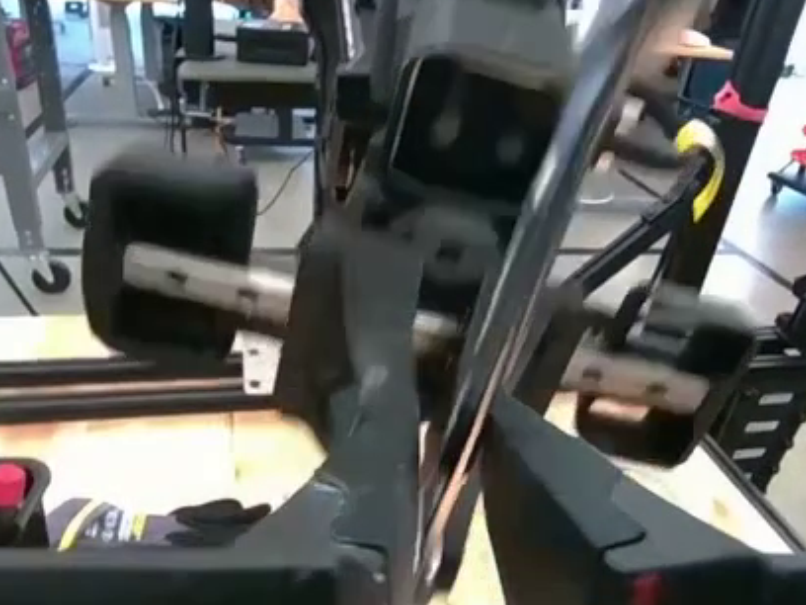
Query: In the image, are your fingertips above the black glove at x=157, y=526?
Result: yes
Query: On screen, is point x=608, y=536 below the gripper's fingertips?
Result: yes
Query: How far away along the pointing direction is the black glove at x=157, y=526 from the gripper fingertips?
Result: 27.2 centimeters
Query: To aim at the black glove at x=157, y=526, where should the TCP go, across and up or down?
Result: 18.1 centimeters to the left and 24.2 centimeters down
